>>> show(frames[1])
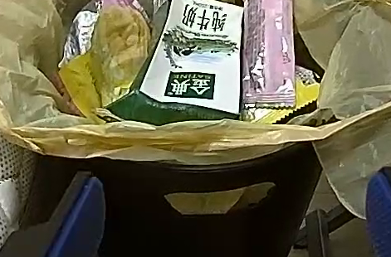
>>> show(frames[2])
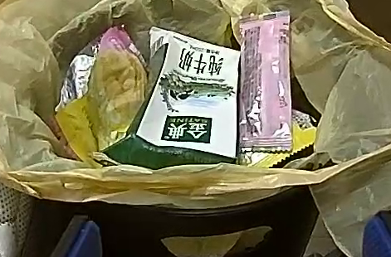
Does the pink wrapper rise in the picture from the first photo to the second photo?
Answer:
no
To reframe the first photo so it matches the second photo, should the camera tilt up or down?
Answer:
up
